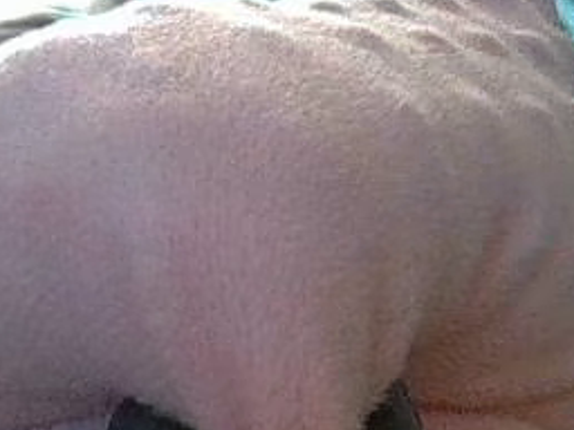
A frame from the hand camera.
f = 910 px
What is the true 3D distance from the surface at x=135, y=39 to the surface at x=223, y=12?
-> 1.2 cm
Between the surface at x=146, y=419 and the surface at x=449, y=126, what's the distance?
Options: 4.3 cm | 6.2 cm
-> 4.3 cm
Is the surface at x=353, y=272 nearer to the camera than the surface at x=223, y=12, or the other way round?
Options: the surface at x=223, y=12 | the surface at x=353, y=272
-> the surface at x=353, y=272
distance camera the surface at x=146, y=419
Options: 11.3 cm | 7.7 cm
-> 7.7 cm
